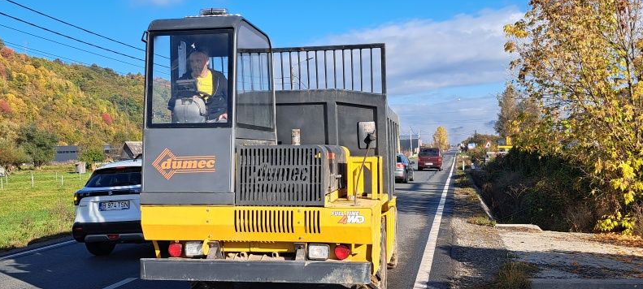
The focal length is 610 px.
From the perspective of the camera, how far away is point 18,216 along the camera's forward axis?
70.1ft

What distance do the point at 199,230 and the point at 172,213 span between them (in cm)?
30

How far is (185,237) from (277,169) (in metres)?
1.10

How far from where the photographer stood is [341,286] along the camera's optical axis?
7.77 m

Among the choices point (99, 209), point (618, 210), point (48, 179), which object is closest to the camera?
point (99, 209)

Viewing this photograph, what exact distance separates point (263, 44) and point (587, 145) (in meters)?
8.32

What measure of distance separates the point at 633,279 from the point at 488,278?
1780mm

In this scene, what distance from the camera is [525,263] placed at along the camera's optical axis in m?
8.70

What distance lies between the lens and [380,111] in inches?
289

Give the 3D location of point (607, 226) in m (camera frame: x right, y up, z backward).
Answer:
(5.47, -1.57, -11.82)

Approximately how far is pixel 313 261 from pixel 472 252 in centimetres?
528

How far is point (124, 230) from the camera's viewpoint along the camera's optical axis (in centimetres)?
990

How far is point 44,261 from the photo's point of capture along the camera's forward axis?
1025cm

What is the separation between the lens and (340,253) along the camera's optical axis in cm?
573

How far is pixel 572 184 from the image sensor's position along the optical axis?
13.6m

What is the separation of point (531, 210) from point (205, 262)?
1196 centimetres

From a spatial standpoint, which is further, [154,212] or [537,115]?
[537,115]

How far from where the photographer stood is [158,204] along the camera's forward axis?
19.0ft

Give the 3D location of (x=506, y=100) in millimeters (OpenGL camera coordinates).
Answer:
(18480, 4400, -61728)

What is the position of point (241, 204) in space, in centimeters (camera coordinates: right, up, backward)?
(-76, -57, -575)

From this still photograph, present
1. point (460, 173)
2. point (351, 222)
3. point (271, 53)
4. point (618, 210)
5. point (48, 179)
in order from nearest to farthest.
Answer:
point (351, 222) → point (271, 53) → point (618, 210) → point (460, 173) → point (48, 179)

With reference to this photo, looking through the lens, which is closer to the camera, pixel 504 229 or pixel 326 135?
pixel 326 135

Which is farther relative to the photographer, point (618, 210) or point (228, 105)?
point (618, 210)
